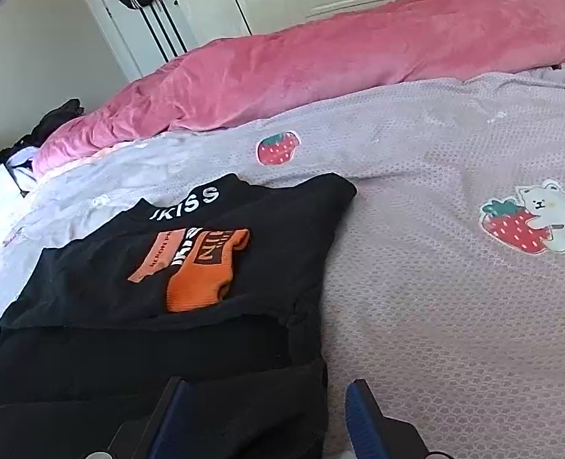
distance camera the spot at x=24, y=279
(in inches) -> ~19.4in
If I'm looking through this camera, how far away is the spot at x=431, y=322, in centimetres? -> ~20.8cm
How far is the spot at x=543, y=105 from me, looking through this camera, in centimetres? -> ~38.5cm
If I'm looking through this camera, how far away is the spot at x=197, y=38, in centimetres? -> ~258.6cm
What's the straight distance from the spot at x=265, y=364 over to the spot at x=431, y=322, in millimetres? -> ~102mm
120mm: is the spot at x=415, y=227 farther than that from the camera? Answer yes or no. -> Yes
